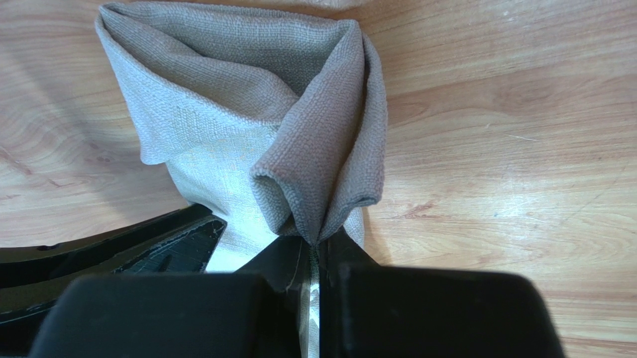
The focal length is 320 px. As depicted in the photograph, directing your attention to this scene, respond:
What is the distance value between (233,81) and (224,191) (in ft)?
0.238

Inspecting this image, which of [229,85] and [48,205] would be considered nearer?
[229,85]

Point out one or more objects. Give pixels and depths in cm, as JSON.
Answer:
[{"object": "folded cloth", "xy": [225, 112], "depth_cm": 11.9}]

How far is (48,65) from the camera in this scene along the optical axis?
0.524ft

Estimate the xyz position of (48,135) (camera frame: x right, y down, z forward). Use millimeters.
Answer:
(-168, -26, 200)

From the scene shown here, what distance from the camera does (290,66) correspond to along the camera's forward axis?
124 millimetres

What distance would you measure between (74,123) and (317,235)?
0.170 meters

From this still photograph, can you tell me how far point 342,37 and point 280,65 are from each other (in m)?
0.027

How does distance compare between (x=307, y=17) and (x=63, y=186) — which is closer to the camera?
(x=307, y=17)

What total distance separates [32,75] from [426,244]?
0.763ft

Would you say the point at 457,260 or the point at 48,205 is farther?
the point at 48,205

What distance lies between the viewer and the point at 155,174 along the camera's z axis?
201mm

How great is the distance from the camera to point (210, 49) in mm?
126

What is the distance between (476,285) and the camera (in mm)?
33

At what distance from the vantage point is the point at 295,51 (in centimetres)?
11.9

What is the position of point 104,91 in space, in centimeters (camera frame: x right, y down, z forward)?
(-10.7, -4.4, 16.2)

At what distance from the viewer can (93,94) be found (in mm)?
166

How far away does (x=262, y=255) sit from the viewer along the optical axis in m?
0.090
